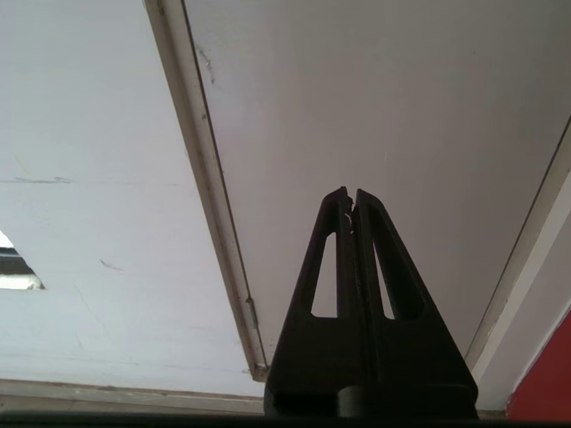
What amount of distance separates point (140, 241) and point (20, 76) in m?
0.313

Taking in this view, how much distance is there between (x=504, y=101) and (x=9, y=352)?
1.324 meters

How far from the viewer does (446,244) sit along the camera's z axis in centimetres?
66.9

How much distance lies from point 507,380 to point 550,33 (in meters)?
0.776

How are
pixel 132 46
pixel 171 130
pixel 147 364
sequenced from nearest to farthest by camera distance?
pixel 132 46, pixel 171 130, pixel 147 364

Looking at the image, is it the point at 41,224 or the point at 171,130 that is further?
the point at 41,224

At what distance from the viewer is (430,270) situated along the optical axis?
715 mm

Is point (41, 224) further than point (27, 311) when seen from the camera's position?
No

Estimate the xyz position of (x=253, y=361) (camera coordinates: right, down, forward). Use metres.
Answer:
(-0.081, 0.388, 1.011)

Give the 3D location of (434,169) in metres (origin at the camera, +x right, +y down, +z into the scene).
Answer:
(0.232, -0.070, 0.576)

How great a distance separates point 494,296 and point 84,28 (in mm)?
819

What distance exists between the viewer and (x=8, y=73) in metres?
0.546

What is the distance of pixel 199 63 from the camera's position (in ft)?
1.730

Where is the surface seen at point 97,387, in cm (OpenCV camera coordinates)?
(-55.8, 51.8, 117.6)

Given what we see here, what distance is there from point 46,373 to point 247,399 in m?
0.593

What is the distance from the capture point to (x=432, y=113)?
1.708 feet

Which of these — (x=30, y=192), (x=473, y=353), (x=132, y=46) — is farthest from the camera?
(x=473, y=353)

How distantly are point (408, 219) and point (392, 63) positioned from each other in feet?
0.876

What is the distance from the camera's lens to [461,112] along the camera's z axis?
51.3cm

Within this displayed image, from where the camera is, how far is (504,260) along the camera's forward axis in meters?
0.674

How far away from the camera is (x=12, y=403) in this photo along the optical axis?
1.243m

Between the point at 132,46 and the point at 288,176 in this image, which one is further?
the point at 288,176

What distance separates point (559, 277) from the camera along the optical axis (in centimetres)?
63.0
